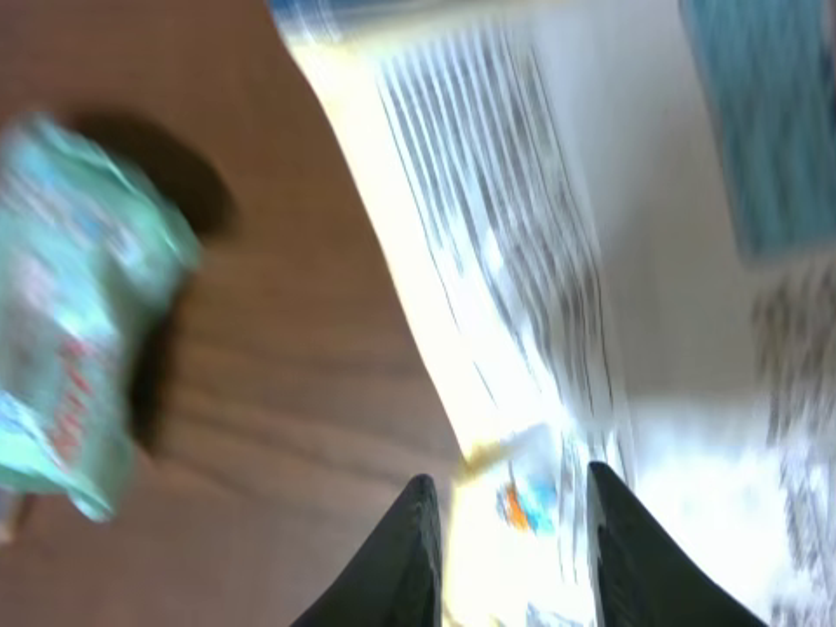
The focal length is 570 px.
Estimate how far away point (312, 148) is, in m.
0.185
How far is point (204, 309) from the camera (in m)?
0.200
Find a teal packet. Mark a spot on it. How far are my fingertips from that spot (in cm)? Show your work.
Where the fingertips would meet: at (493, 518), depth ≈ 9.5 cm
Teal packet: at (75, 258), depth ≈ 17.1 cm
Ahead = object depth - fingertip depth = 17.1 - 9.5 = 7.6 cm
Right of the fingertips ≈ -12.8 cm
Down from the fingertips ≈ -5.1 cm
Distance = √(ahead² + right² + down²) = √(7.6² + (-12.8)² + (-5.1)²) = 15.7 cm
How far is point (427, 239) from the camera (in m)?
0.129
